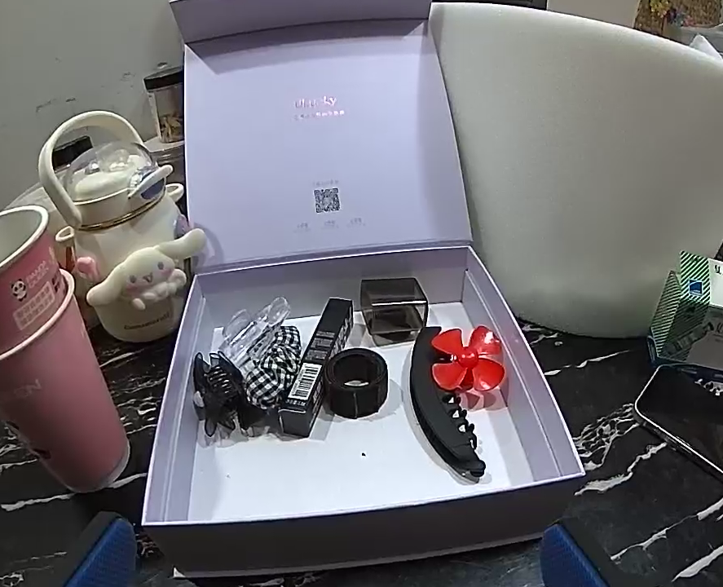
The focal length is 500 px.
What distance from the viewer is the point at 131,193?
323 millimetres

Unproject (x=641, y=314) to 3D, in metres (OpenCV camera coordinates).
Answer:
(0.232, 0.009, 0.369)

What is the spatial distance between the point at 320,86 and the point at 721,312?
1.203ft

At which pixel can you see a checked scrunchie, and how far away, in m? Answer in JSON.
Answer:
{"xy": [275, 365], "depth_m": 0.303}

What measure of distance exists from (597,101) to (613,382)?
0.676 feet

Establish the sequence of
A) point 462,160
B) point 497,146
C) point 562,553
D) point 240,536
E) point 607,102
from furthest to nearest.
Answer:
point 462,160 > point 497,146 > point 607,102 > point 240,536 > point 562,553

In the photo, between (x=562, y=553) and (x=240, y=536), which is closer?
(x=562, y=553)

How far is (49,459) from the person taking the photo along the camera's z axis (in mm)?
248

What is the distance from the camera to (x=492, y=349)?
12.93 inches

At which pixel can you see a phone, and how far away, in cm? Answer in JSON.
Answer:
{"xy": [720, 426], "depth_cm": 29.4}

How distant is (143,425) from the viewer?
32.9 centimetres

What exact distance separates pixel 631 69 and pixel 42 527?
490 mm

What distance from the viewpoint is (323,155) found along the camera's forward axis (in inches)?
15.52

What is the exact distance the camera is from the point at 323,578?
236 mm

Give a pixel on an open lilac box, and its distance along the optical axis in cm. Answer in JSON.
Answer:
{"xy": [206, 540], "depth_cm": 21.2}

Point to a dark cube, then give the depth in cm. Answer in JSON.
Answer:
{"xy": [394, 308], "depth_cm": 37.3}

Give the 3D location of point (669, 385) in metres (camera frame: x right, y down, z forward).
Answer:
(0.239, 0.061, 0.329)

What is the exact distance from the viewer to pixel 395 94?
1.327 ft

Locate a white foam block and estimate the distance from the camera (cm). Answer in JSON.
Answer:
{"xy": [597, 165], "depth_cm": 32.1}

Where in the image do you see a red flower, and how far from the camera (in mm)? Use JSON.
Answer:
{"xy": [467, 361], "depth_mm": 325}

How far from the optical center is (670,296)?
0.336 meters

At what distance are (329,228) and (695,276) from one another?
0.285 meters

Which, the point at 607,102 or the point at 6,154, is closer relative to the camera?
the point at 607,102
